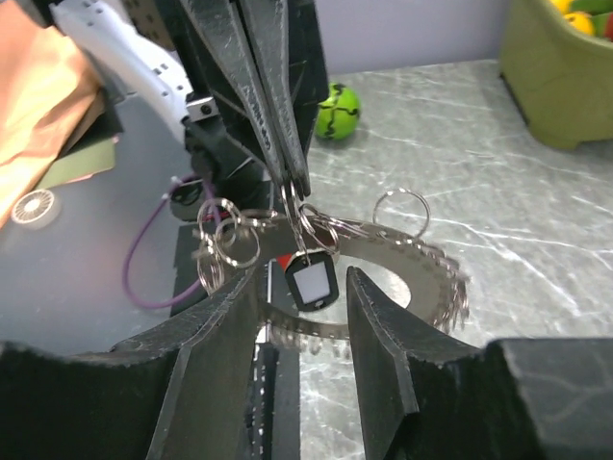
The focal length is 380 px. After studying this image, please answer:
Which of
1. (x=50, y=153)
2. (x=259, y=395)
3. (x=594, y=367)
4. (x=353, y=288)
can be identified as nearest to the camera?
(x=594, y=367)

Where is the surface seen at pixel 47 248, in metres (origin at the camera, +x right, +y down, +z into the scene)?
(-0.368, 0.027, 0.540)

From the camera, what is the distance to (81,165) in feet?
2.045

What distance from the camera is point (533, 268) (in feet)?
1.448

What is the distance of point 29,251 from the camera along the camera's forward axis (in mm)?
542

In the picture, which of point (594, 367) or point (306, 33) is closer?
point (594, 367)

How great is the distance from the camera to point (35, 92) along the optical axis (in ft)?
2.129

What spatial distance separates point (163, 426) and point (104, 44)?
1.534ft

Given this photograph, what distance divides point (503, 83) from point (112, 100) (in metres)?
0.699

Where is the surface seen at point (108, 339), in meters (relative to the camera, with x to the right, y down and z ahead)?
(-0.237, 0.131, 0.454)

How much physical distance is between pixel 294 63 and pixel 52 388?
0.174 m

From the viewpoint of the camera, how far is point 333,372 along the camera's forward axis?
406 millimetres

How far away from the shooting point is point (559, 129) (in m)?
0.503

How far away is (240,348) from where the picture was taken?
11.3 cm

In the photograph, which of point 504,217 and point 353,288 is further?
point 504,217

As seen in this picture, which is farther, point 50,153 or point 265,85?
point 50,153

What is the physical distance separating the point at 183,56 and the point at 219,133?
9.51 inches

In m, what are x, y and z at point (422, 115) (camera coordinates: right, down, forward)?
(0.187, -0.185, 0.602)

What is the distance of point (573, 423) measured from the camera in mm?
29

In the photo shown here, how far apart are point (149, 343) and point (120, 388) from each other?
0.029m

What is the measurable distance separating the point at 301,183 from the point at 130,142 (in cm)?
59.2

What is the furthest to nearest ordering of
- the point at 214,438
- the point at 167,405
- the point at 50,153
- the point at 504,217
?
the point at 50,153
the point at 504,217
the point at 214,438
the point at 167,405

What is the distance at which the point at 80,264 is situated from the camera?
0.519 metres
